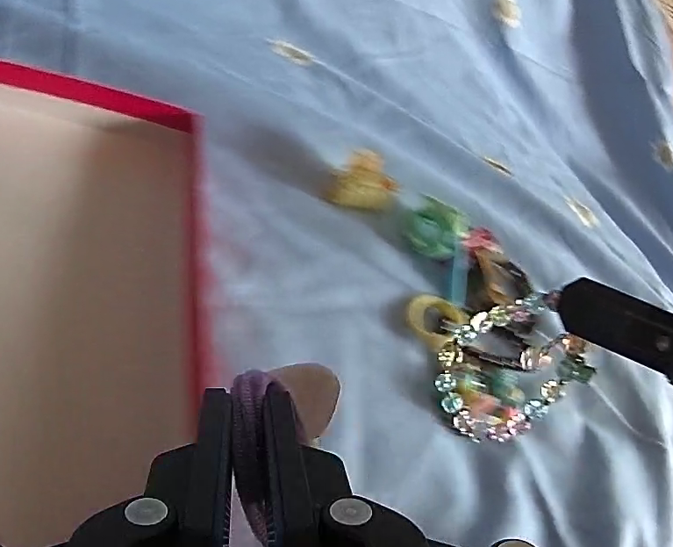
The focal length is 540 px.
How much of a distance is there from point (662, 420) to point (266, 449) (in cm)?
35.0

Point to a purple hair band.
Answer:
(256, 456)

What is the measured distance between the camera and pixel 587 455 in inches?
10.82

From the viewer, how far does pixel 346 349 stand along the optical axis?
258 mm

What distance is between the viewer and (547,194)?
0.52 meters

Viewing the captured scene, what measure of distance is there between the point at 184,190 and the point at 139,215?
3.0 cm

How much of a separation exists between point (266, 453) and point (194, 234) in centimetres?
15.5

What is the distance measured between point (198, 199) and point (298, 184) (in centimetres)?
10.5

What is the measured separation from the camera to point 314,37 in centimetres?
48.0

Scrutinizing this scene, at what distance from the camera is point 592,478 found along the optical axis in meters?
0.26

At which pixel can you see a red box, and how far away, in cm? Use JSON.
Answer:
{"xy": [24, 73], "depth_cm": 24.9}

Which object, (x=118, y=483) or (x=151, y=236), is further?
(x=151, y=236)

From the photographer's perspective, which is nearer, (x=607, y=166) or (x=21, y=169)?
(x=21, y=169)

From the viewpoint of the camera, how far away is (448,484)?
0.22 metres

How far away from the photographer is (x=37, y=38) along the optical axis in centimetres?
31.8

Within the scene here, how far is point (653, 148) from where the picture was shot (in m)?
0.67

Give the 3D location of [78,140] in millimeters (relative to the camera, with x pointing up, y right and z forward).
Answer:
(74, -140, 268)

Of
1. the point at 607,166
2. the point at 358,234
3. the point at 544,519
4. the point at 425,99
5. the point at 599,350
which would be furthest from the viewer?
the point at 607,166

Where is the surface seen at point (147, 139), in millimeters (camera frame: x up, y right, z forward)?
(79, -108, 294)
